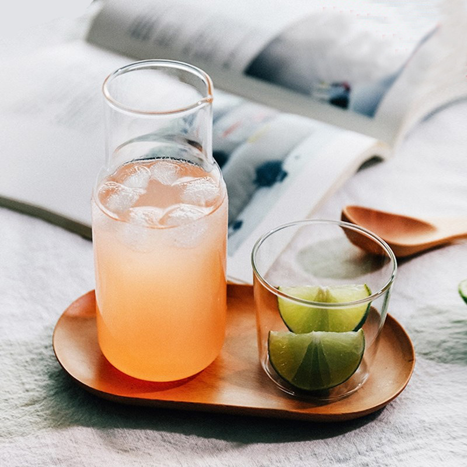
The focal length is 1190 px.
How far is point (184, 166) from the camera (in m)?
0.685
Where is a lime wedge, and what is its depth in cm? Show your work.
Position in the image: (316, 357)
Endpoints: (269, 358), (362, 356)
Span in the image = sqrt((362 - 269)**2 + (358 - 356)**2) = 93 px
Actual span ~ 5.3 cm
Depth = focal length * actual span / span in the image = 1190 * 5.3 / 93 = 67.8 cm
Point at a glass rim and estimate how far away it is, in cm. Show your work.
Position in the image: (324, 304)
Endpoints: (250, 257), (396, 269)
Span in the image = sqrt((396 - 250)**2 + (269 - 257)**2) = 146 px
Actual span ~ 8.7 cm
Depth = focal length * actual span / span in the image = 1190 * 8.7 / 146 = 70.9 cm
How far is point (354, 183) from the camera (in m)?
0.901
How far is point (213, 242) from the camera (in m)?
0.668
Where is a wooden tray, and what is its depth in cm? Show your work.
Position in the image: (227, 369)
Endpoints: (55, 354), (405, 383)
Span in the image = sqrt((405 - 55)**2 + (383 - 354)**2) = 351 px
Actual span ~ 20.7 cm
Depth = focal length * actual span / span in the image = 1190 * 20.7 / 351 = 70.2 cm
